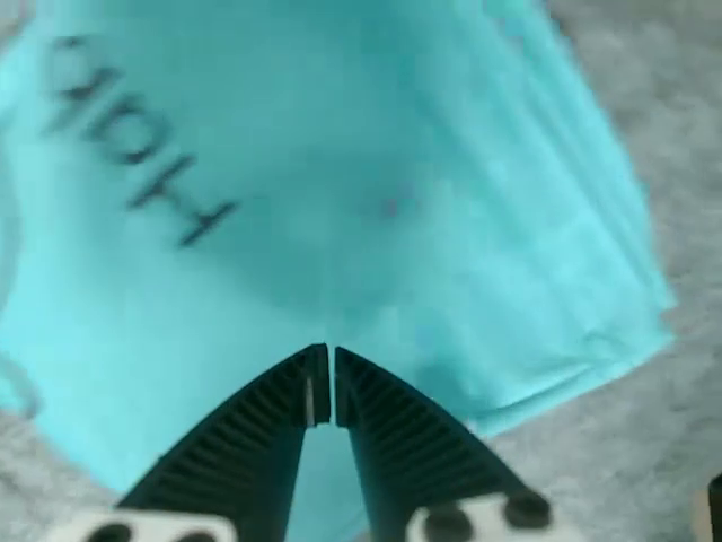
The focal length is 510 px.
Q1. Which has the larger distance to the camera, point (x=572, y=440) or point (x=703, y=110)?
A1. point (x=572, y=440)

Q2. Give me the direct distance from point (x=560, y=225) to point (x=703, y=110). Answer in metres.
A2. 0.036m

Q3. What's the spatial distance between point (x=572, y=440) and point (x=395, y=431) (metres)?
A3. 0.089m

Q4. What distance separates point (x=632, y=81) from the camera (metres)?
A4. 0.097m

